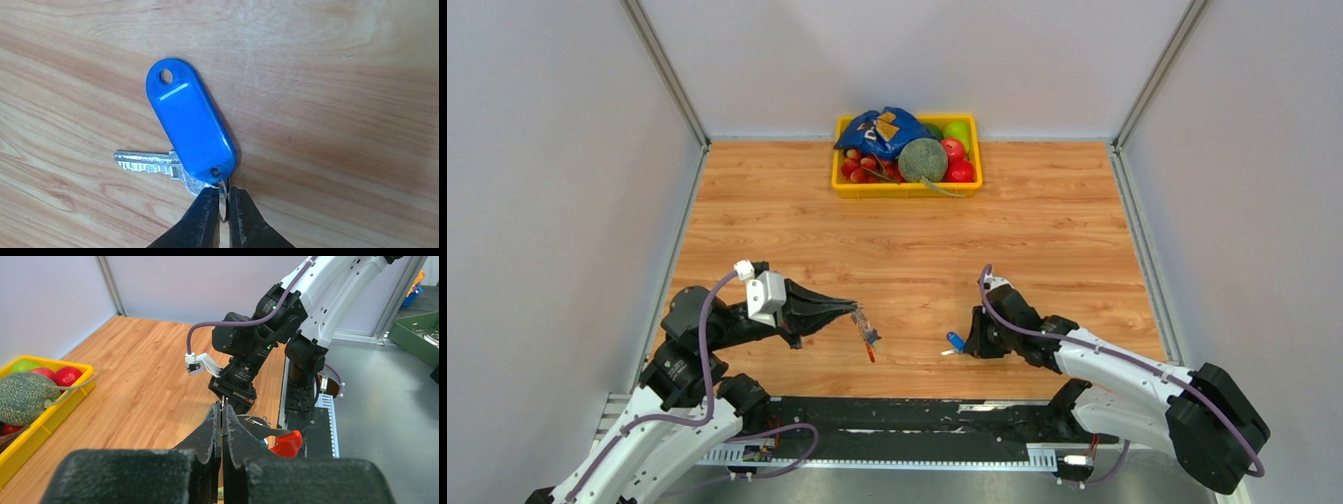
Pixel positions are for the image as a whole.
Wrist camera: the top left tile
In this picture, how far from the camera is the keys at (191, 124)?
14.4 centimetres
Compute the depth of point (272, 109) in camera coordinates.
13.7 centimetres
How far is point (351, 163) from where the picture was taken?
13.2 centimetres
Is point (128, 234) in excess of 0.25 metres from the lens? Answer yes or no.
no
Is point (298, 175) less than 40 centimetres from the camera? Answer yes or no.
yes
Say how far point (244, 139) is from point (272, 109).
1.6 centimetres
